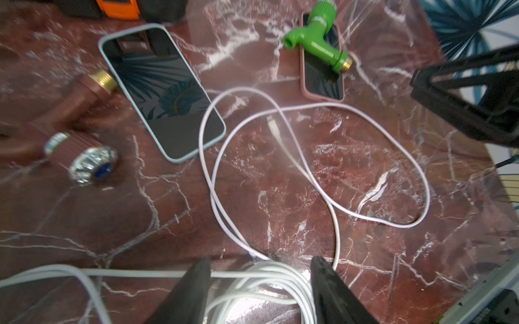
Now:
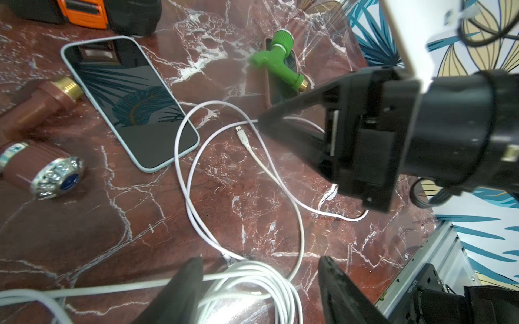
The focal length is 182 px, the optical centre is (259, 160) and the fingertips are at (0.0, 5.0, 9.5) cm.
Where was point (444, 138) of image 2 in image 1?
out of view
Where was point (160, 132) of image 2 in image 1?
[186, 122]
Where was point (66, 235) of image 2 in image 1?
[103, 219]
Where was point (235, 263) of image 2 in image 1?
[259, 262]
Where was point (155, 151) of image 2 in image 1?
[181, 141]
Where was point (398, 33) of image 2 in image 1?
out of view
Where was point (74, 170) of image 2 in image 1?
[106, 159]
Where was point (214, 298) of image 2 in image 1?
[234, 296]
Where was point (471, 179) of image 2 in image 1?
out of view
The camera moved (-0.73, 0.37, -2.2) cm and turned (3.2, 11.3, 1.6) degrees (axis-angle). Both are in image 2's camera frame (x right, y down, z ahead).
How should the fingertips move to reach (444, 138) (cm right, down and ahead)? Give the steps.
Same point in image 1: out of view, so can't triangulate
Depth ~ 9.2 cm
Right of the camera = (x - centre x) * depth / focal length = (444 - 259) * 9.2 / 182 = 9.4 cm
Down from the camera = (y - centre y) * depth / focal length = (138 - 160) * 9.2 / 182 = -1.1 cm
From the fingertips = (right, down, depth) - fingertips = (9.4, -1.1, 9.2) - (0.0, 5.0, 9.5) = (9.4, -6.1, -0.3) cm
If I closed now, would that point be between the fingertips? no
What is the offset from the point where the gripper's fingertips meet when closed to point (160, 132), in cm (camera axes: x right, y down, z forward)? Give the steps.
Same point in image 1: (186, 122)
Lens distortion: small
Without the rotation = (186, 122) rotated by (-3.2, -11.3, -1.6) degrees = (140, 132)
Parallax in x = 140 - 160 = -20 px
Pixels from centre = 140 - 259 = -119 px
Depth = (focal length * move right - pixels from centre * move ahead) / parallax = (182 * (-0.73) - (-119) * (-2.2)) / (-20) = (-132.86 - 261.8) / (-20) = -394.66 / (-20) = 19.7 cm
Right of the camera ~ -10.6 cm
Down from the camera ~ -2.9 cm
From the fingertips = (right, down, depth) - fingertips = (-10.6, -2.9, 19.7) - (0.0, 5.0, 9.5) = (-10.6, -7.9, 10.2) cm
If I closed now, would that point be between the fingertips? no
